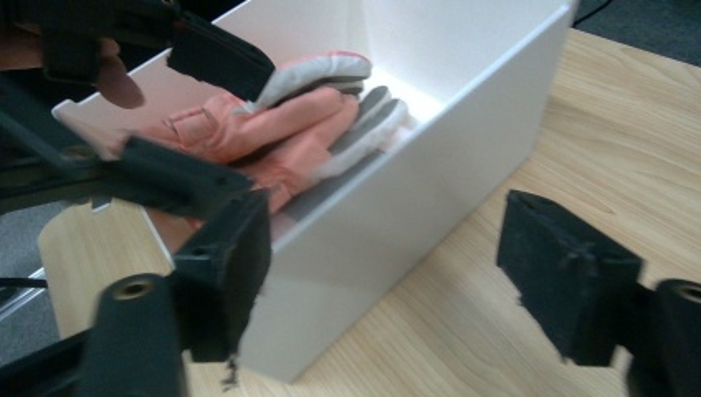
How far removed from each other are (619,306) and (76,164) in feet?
0.440

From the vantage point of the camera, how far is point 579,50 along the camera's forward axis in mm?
381

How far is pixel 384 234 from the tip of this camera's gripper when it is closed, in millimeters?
105

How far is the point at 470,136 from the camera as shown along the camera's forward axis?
8.43 inches

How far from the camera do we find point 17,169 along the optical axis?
9.3cm

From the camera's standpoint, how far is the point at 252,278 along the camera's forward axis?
82 mm

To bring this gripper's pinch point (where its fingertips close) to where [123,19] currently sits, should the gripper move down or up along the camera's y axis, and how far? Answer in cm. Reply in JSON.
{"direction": "up", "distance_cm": 7.4}

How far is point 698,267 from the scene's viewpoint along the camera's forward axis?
24.5 centimetres

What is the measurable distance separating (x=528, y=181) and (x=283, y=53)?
0.250 metres

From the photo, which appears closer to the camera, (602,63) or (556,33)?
(556,33)

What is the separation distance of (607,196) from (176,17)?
0.319m

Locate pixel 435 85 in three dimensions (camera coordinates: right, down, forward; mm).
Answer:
(85, -112, 356)

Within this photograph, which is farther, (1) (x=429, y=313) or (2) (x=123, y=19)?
(1) (x=429, y=313)

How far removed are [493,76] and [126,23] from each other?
171 millimetres

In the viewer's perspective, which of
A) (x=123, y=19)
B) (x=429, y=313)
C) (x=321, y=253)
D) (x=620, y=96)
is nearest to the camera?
(x=123, y=19)

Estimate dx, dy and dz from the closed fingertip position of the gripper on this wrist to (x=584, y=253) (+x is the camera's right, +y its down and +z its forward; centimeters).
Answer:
(3.6, 0.4, -4.4)

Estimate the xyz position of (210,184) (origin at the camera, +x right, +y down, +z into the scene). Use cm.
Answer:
(-3.6, -0.4, 9.3)

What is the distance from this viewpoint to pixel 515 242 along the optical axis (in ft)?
0.302

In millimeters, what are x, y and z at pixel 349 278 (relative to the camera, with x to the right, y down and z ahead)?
(0, 49, 220)

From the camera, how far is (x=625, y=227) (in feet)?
0.885

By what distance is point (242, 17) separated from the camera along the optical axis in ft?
0.969

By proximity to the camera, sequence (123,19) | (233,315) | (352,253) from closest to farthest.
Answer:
1. (233,315)
2. (123,19)
3. (352,253)

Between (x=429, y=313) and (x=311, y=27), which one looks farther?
(x=311, y=27)

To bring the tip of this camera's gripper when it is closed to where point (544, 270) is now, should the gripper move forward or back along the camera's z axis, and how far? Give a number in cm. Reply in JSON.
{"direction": "back", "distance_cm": 3.2}

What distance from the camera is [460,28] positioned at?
290 mm

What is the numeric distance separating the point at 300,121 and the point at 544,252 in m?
0.205

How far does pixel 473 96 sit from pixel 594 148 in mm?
194
